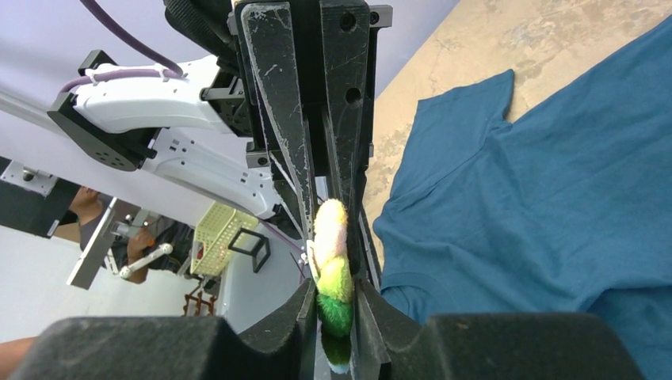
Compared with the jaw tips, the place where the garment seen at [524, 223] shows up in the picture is higher.
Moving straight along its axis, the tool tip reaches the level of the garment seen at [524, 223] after 15.5 cm.
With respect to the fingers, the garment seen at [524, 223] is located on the right.
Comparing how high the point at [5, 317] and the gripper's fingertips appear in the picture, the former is lower.
